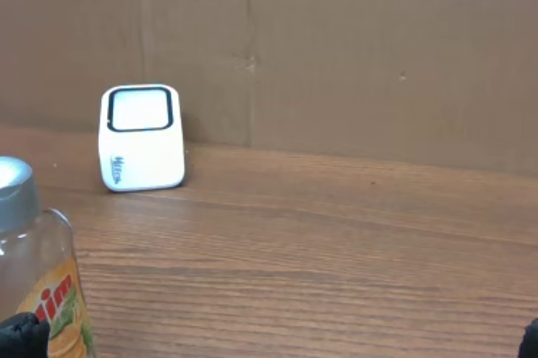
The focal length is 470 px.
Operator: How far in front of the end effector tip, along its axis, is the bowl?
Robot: I can't find the bowl in this picture.
